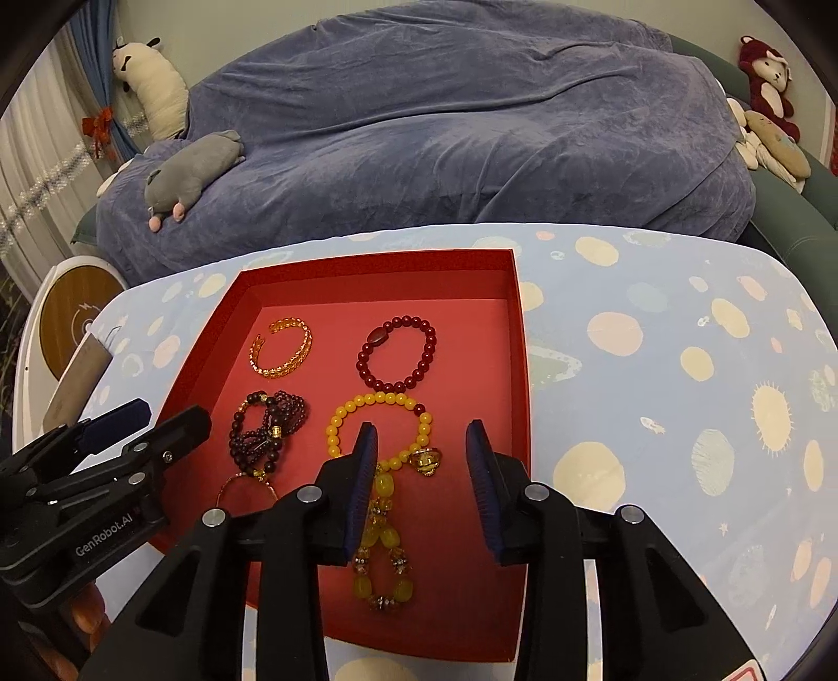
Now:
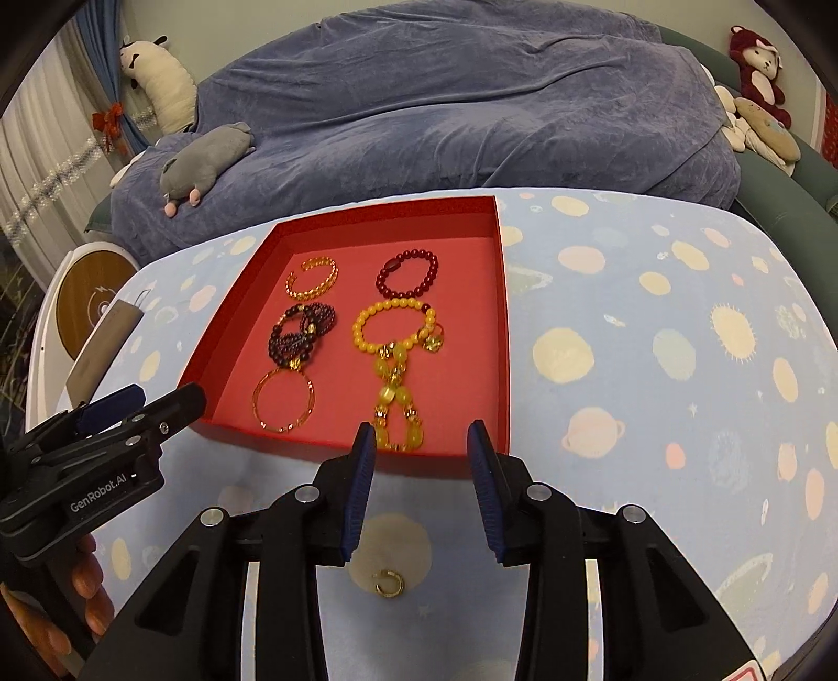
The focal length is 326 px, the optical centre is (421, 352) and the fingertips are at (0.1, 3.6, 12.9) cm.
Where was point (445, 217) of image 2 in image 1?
[448, 273]
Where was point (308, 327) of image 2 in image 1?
[271, 427]
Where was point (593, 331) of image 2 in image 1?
[628, 443]
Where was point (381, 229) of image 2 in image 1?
[366, 284]
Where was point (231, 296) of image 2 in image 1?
[193, 358]
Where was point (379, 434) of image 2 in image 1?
[361, 582]
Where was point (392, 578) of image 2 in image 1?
out of view
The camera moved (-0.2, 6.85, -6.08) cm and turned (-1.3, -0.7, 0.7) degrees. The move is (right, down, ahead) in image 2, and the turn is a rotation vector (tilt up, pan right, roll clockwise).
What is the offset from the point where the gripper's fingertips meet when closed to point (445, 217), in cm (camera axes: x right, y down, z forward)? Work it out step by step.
In image 1: (448, 273)
Lens distortion: too large to triangulate
Estimated depth ≈ 30.4 cm
Right of the camera ≈ 2.4 cm
Down from the camera ≈ -13.4 cm
From the fingertips = (right, down, depth) − fingertips = (2.4, -13.4, 30.4) − (0.1, 3.6, 12.9) = (2.3, -17.0, 17.5) cm
Is that point where the fingertips would close? no
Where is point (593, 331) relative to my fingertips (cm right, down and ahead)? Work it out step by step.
In image 1: (628, 443)
Lens distortion: too large to triangulate
Estimated depth ≈ 23.1 cm
Right of the camera ≈ 13.6 cm
Down from the camera ≈ -1.7 cm
From the fingertips = (right, down, depth) − fingertips = (13.6, -1.7, 23.1) − (0.1, 3.6, 12.9) = (13.5, -5.3, 10.2) cm
Is that point where the fingertips would close? no
